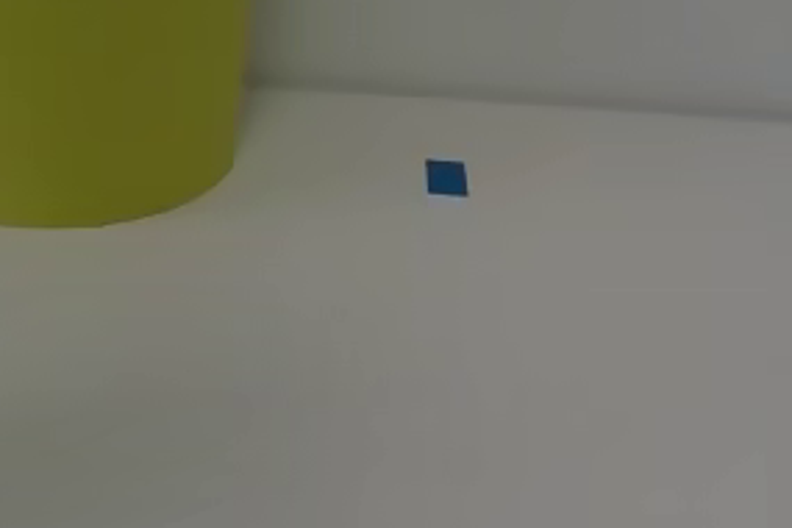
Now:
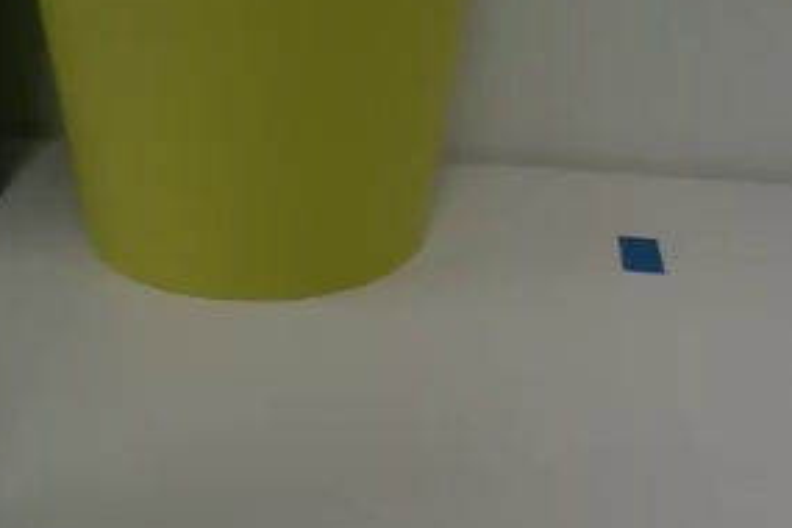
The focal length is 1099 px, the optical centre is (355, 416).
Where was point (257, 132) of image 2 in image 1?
[48, 55]
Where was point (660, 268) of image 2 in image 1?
[465, 192]
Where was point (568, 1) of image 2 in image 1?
out of view
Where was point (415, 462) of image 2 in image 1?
[214, 384]
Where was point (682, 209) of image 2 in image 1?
[488, 133]
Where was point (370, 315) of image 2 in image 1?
[176, 240]
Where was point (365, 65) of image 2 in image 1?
out of view
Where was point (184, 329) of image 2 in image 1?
out of view
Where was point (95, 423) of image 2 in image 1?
out of view
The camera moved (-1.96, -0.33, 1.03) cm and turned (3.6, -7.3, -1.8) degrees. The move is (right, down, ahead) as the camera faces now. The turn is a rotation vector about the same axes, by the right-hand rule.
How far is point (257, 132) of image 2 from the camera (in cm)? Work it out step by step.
Match in image 1: (48, 55)
Lens distortion: small
Without the rotation = (48, 55) rotated by (-3.6, 7.3, 1.8) degrees = (209, 131)
Disparity in x = 209 − 257 = -48 px
Pixels from centre = 209 − 355 = -146 px
Depth = (focal length × move right − pixels from centre × move ahead) / disparity = (1099 × (-1.96) − (-146) × 1.03) / (-48) = (-2154.04 − (-150.38)) / (-48) = -2003.66 / (-48) = 41.7 cm
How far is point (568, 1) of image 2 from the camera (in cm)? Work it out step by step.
Match in image 1: out of view, so can't triangulate
Depth by eye ≈ 54.7 cm
